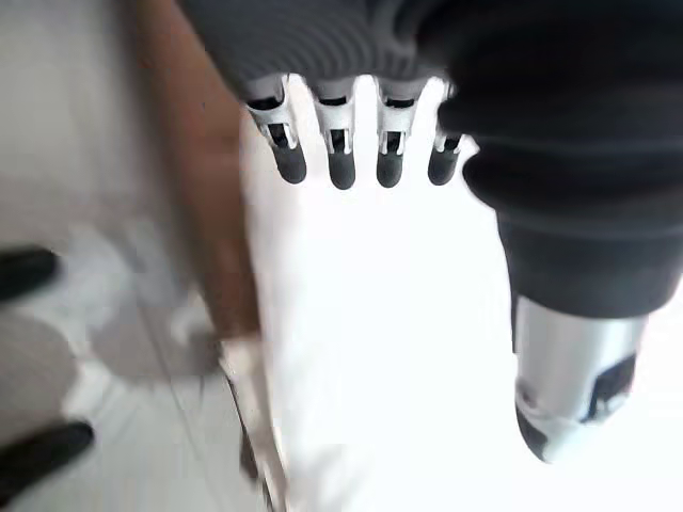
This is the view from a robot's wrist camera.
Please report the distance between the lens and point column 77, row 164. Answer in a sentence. The camera's distance to point column 77, row 164 comes out to 18.1 in.
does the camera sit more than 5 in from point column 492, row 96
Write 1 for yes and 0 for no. 0
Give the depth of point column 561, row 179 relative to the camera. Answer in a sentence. In camera coordinates, point column 561, row 179 has a depth of 2.2 in.
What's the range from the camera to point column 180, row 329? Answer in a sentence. Relative to the camera, point column 180, row 329 sits at a depth of 21.7 in.
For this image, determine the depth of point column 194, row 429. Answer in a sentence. Relative to the camera, point column 194, row 429 sits at a depth of 23.2 in.
